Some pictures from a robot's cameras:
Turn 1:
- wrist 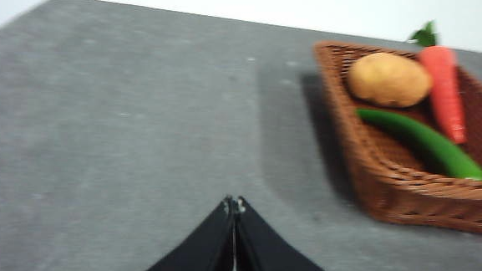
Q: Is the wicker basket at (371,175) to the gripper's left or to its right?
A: Right.
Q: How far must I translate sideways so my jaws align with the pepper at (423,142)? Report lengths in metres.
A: Right: 0.179 m.
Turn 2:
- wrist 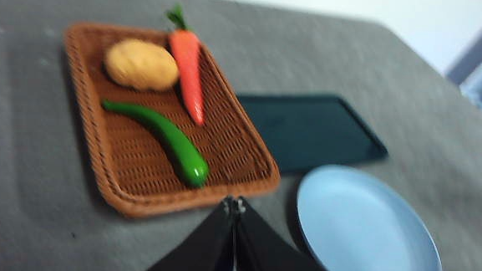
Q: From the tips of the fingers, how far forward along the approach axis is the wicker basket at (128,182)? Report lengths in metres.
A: 0.241 m.
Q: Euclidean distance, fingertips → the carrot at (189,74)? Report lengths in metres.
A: 0.399 m.
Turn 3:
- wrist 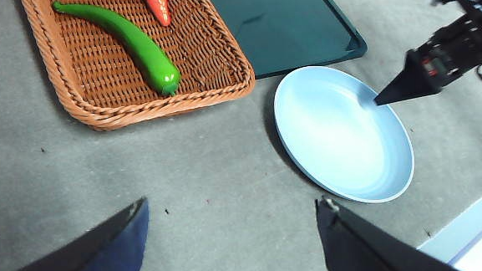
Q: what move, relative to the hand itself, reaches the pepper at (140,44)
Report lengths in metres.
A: Left: 0.098 m, up: 0.019 m and forward: 0.288 m.
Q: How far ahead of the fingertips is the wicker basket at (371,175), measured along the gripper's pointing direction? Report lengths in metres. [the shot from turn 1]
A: 0.130 m.
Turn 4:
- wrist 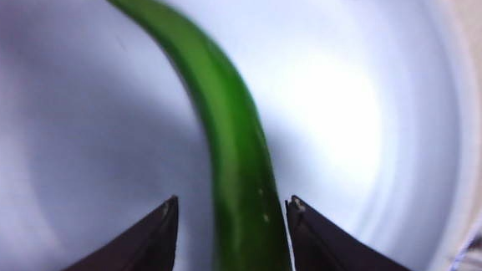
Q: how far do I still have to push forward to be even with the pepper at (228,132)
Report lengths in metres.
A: 0.037 m.
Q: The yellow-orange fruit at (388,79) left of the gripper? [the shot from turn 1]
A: No.
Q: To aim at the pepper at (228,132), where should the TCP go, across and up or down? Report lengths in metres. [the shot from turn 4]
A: Left: 0.002 m and up: 0.015 m.
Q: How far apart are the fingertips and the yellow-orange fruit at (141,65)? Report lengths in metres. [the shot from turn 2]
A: 0.376 m.
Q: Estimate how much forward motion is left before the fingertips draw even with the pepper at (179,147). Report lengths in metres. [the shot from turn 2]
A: 0.276 m.
